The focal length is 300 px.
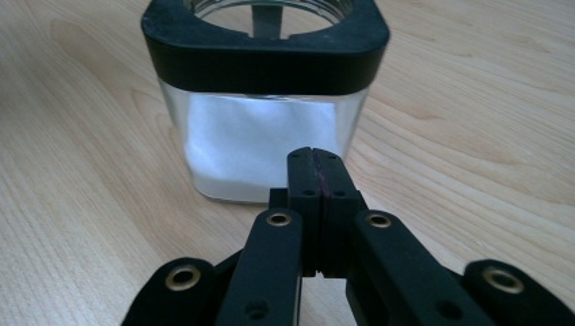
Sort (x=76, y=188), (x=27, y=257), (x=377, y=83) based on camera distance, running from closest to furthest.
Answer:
(x=27, y=257) → (x=76, y=188) → (x=377, y=83)

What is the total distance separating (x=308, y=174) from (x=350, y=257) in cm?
2.6

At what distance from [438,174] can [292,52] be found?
0.121m

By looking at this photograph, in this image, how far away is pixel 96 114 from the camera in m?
0.173

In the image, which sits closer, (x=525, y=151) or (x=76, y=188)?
(x=76, y=188)

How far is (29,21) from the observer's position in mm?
236

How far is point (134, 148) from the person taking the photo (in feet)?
0.521

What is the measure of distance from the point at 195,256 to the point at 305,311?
50 millimetres

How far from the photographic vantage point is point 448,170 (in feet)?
0.531

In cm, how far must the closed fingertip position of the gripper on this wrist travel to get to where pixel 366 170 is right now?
5.7

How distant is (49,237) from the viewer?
12.5 cm

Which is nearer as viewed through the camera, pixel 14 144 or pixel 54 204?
pixel 54 204

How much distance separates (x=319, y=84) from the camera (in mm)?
84

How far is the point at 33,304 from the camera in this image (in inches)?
4.27

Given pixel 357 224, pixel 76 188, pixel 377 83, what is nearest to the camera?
pixel 357 224

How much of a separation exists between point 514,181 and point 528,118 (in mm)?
64

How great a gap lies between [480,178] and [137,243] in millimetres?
175

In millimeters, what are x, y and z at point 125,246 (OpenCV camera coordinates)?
(-69, 36, 125)

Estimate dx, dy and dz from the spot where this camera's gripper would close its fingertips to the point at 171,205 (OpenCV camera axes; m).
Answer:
(-0.063, 0.014, 0.026)

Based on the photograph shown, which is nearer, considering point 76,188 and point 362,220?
point 362,220

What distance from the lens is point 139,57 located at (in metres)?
0.213

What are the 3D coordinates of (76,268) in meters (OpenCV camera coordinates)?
(-0.085, 0.042, 0.118)

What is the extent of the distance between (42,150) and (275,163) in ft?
0.435

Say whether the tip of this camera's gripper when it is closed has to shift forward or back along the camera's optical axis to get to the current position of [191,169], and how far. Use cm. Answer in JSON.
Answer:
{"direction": "forward", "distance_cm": 1.8}

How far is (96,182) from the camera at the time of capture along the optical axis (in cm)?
14.4

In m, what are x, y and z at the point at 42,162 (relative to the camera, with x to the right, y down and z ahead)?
(-0.125, 0.000, 0.150)

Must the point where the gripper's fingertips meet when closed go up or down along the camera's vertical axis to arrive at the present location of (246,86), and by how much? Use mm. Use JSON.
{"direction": "up", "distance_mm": 28}
